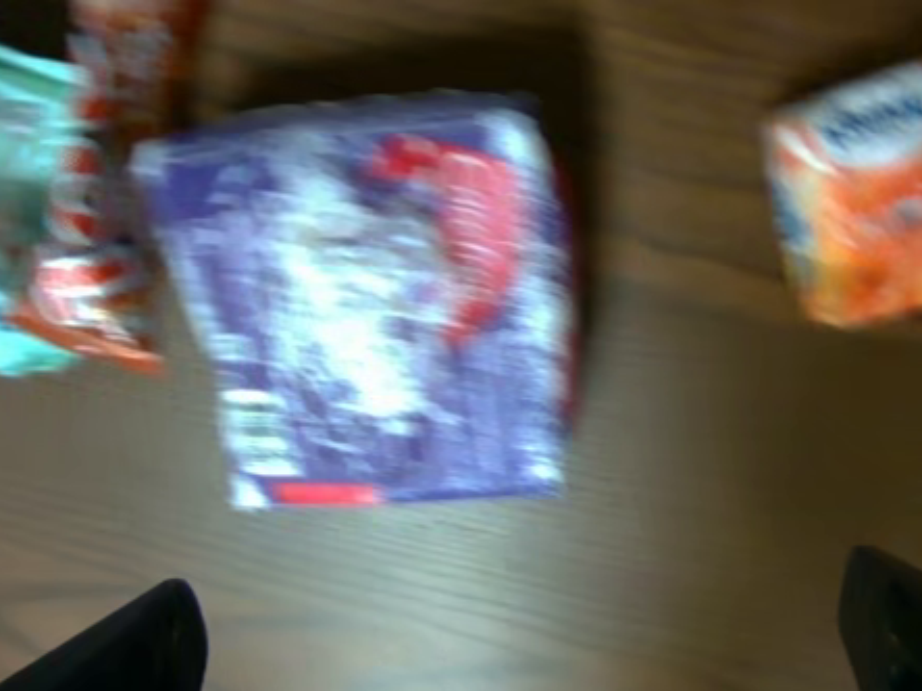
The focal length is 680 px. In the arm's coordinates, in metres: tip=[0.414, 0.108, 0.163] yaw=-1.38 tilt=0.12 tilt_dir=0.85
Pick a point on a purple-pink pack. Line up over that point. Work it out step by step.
Purple-pink pack: pixel (361, 217)
Where the gripper would land: (529, 362)
Offset right in the image ≈ -0.048 m
Offset up in the image ≈ 0.043 m
Image right, in the arm's axes = (cos(yaw), sin(yaw)) = (cos(-1.38), sin(-1.38)) = (0.190, -0.982)
Image up, in the arm's axes = (-sin(yaw), cos(yaw)) = (0.982, 0.190)
Move = offset right · image right + offset up · image up = -0.048 · (0.190, -0.982) + 0.043 · (0.982, 0.190) = (0.033, 0.055) m
Target = tip + move = (0.414, 0.108) + (0.033, 0.055) = (0.447, 0.163) m
Length of the move = √(0.033² + 0.055²) = 0.064 m
Lined up already (within 0.02 m)? 0.064 ≥ 0.02, so no
